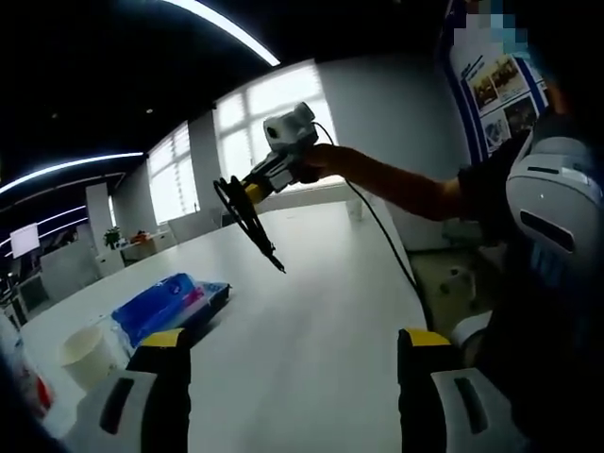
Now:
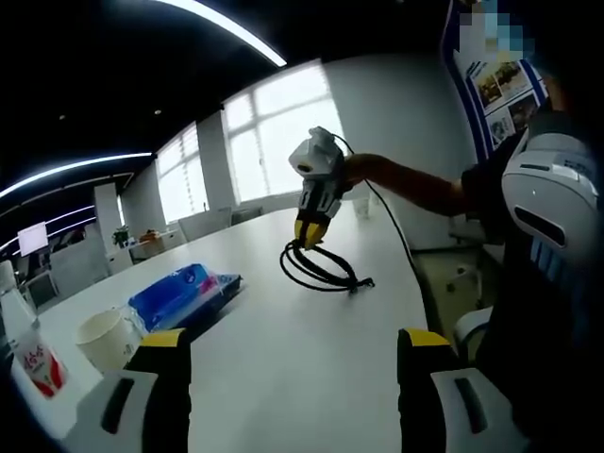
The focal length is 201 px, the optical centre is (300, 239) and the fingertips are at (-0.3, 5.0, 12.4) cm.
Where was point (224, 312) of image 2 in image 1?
[213, 323]
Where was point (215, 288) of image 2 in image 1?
[202, 299]
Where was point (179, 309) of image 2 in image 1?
[165, 322]
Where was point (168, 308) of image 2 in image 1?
[153, 321]
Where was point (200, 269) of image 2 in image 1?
[186, 279]
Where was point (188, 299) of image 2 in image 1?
[174, 312]
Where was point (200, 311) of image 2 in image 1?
[187, 324]
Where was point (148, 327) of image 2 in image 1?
[133, 343]
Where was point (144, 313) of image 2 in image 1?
[129, 328]
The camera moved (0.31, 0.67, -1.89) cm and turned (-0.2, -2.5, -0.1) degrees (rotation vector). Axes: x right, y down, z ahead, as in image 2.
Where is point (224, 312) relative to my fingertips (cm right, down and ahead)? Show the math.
Match in image 1: (213, 323)
Lens distortion: too large to triangulate
Depth by eye: about 28.1 cm
Right of the camera: about -11.8 cm
Down from the camera: about 11.3 cm
From the fingertips = (right, down, depth) - fingertips = (-11.8, 11.3, 28.1) - (-0.3, 5.0, 12.4) = (-11.5, 6.3, 15.7) cm
Between the fingers? no
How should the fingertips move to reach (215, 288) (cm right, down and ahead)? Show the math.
Match in image 1: (202, 299)
Lens distortion: too large to triangulate
Depth by eye: about 27.4 cm
Right of the camera: about -12.6 cm
Down from the camera: about 7.2 cm
From the fingertips = (right, down, depth) - fingertips = (-12.6, 7.2, 27.4) - (-0.3, 5.0, 12.4) = (-12.3, 2.2, 15.0) cm
Between the fingers? no
